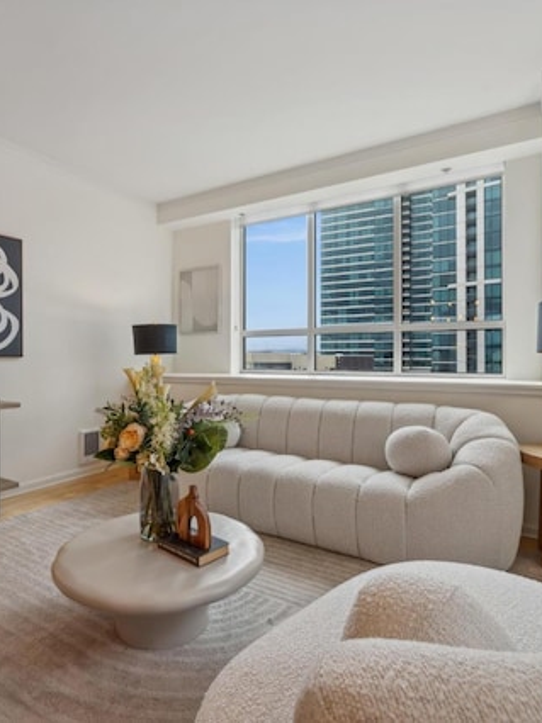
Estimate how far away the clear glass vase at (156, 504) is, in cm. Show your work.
Edge pixels: (153, 468), (151, 541)
Real size ≈ 30.3 cm
Apparent size = sqrt((153 - 151)^2 + (541 - 468)^2) = 73 px
Focal length ≈ 440 px
Depth = focal length * real size / apparent size = 440 * 30.3 / 73 = 182.6 cm
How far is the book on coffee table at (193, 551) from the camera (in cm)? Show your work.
Edge pixels: (156, 546), (229, 549)
Real size ≈ 27.4 cm
Apparent size = sqrt((229 - 156)^2 + (549 - 546)^2) = 73 px
Depth = focal length * real size / apparent size = 440 * 27.4 / 73 = 165.2 cm
